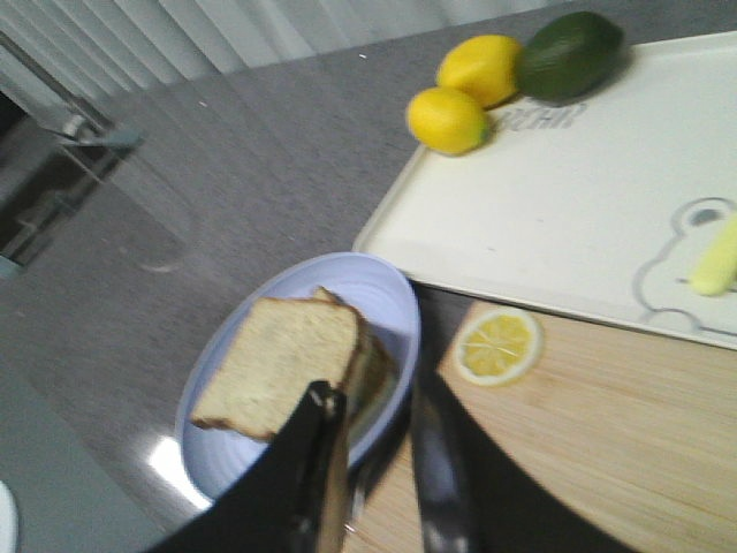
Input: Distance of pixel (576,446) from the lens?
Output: The depth is 309 millimetres.
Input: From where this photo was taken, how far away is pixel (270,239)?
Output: The depth is 640 millimetres.
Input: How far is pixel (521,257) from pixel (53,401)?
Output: It's about 566 millimetres.
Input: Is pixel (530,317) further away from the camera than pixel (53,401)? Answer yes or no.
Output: no
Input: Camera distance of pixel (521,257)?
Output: Pixel (521,257) sits about 427 millimetres away.
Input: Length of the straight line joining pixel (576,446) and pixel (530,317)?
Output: Estimated: 88 millimetres.
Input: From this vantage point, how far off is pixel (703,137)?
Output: 406 millimetres from the camera.
